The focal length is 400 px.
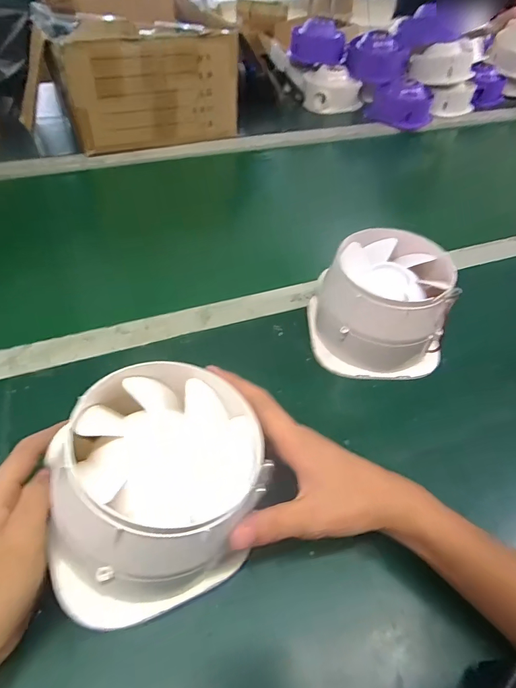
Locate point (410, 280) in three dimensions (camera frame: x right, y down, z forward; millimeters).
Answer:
(154, -64, 404)

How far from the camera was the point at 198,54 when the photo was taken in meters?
0.66

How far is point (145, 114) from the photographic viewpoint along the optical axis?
682mm

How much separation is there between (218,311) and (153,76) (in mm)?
452

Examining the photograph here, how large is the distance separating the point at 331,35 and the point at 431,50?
22.0 centimetres

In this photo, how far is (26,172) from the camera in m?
0.67

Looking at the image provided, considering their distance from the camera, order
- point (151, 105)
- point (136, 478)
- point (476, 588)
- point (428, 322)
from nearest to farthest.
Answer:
point (136, 478), point (476, 588), point (428, 322), point (151, 105)

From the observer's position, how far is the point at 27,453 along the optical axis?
27.6 cm

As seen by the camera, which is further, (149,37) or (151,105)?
(151,105)

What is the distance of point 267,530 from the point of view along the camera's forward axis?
24.0 centimetres

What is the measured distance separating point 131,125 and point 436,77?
0.65m

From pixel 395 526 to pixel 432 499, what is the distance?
35mm

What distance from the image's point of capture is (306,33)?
2.961 feet

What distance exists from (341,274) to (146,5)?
0.70 metres

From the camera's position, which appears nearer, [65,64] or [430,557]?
[430,557]

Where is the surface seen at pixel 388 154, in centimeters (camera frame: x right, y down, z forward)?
(33.1, -48.2, 101.8)

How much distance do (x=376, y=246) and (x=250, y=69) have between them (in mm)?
700

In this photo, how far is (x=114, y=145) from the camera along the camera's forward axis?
2.271 feet

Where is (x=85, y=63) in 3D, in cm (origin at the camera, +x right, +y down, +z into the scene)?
(-26.1, -42.3, 60.4)

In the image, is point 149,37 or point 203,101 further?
point 203,101

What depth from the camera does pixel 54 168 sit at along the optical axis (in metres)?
0.69

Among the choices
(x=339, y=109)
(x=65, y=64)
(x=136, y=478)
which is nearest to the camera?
(x=136, y=478)

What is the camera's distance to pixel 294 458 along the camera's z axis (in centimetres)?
27.5
